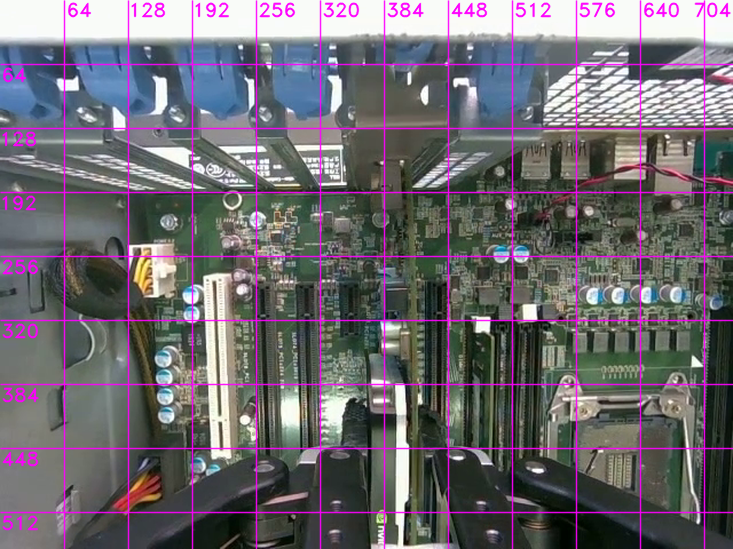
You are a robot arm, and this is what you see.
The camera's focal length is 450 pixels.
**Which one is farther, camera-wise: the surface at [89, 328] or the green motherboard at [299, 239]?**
green motherboard at [299, 239]

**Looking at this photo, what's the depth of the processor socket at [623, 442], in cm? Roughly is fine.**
23

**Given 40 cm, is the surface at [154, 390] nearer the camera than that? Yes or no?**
yes

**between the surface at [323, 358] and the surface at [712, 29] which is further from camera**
surface at [323, 358]

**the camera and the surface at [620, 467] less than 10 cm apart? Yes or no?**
no

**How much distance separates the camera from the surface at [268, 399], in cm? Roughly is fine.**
22

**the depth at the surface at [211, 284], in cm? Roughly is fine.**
20

